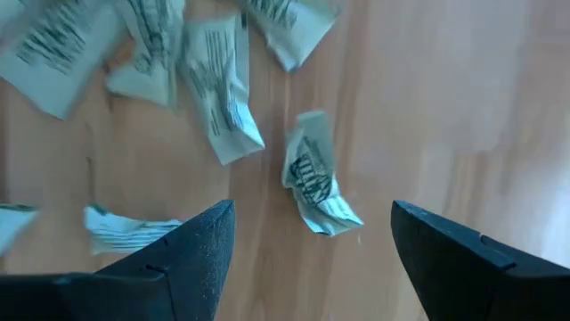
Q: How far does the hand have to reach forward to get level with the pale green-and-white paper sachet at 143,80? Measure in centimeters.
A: 2.1
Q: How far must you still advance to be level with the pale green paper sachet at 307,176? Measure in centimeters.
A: 2.0
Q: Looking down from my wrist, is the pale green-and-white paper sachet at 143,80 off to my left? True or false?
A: True.
